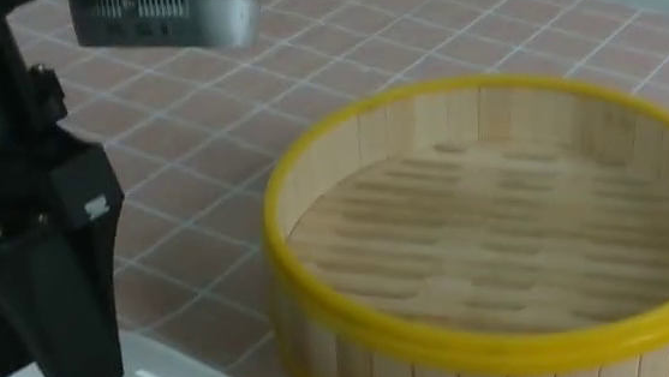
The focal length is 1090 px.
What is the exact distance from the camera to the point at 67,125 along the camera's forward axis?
0.74 m

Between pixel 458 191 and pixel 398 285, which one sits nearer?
pixel 398 285

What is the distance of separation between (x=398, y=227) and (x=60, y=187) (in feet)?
0.72

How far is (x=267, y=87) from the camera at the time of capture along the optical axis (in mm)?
755

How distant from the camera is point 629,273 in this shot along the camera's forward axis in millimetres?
493

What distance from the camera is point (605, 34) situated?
2.552 feet

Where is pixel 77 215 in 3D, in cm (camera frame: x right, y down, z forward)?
(-8.0, 0.9, 36.0)

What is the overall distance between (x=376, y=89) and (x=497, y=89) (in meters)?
0.16

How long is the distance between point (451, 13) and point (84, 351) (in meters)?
0.52

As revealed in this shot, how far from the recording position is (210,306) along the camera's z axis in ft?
1.82

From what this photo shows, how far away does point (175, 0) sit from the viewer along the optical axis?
38.9 cm

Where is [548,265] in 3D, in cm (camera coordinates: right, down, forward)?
(10.1, 3.7, 50.9)

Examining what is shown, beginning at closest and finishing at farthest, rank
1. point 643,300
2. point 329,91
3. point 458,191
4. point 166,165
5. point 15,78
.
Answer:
point 15,78
point 643,300
point 458,191
point 166,165
point 329,91

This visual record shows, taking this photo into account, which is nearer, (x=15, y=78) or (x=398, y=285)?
(x=15, y=78)

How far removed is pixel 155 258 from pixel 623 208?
0.811 ft

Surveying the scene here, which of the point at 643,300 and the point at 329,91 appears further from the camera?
the point at 329,91

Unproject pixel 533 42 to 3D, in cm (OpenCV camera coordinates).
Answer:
(14.2, -10.5, 77.6)

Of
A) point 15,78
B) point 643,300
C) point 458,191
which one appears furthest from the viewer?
point 458,191

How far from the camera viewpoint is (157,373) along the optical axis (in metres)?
0.49

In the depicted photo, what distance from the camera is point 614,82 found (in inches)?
28.11

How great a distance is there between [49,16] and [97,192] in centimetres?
55.7

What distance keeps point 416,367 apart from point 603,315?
0.327 ft

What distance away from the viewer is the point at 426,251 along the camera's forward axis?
527 mm
